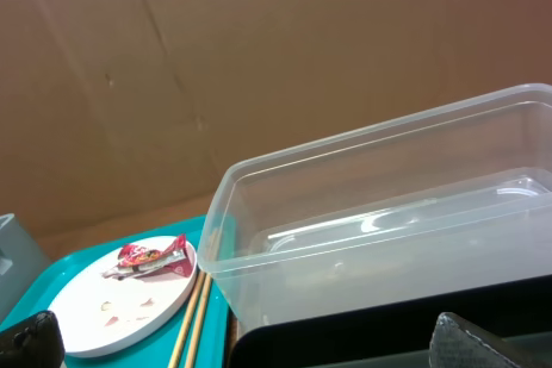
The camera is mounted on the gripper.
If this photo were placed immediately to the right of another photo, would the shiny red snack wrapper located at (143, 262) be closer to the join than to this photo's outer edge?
yes
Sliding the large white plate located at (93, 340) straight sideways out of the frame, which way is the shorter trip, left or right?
left
